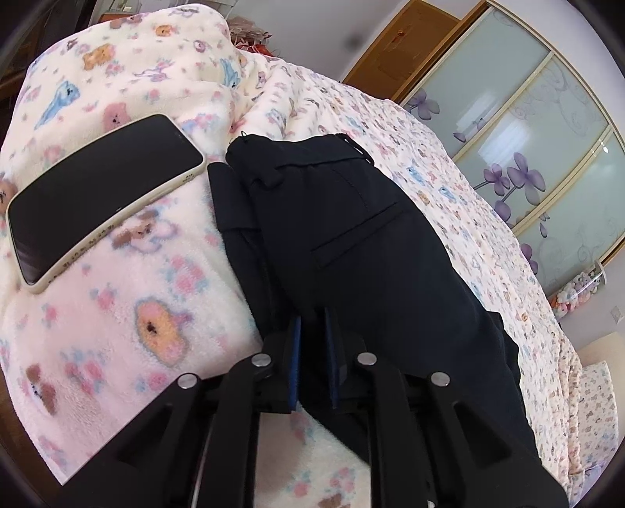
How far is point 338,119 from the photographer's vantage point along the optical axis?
0.350 meters

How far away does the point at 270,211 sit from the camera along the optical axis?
13.3 centimetres

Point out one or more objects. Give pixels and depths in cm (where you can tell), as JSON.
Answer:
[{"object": "waistband", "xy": [312, 155], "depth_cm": 17.8}, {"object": "fleece blanket", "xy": [128, 319], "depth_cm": 7.2}, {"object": "welt pocket", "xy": [352, 235], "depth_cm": 15.9}, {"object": "smartphone", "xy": [98, 191]}]

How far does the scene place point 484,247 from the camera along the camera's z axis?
1.470 ft

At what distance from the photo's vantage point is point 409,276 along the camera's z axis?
0.552 ft

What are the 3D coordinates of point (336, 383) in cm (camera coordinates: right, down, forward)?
(0.8, 4.1, 6.9)

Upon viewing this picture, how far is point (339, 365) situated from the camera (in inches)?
2.90

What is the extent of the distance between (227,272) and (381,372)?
8.1 cm

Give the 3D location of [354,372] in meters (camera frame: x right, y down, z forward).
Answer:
(0.015, 0.040, 0.074)

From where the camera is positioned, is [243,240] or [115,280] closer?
[115,280]

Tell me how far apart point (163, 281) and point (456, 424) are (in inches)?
4.64

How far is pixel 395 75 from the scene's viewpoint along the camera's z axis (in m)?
1.942

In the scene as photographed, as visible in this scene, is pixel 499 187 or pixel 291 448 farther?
pixel 499 187

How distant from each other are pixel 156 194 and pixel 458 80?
7.947 ft

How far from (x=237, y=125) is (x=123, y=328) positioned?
0.631 feet

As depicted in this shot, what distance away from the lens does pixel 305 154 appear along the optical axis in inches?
6.84

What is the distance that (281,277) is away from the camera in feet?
0.383

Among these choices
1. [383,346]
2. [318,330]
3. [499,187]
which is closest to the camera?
[318,330]
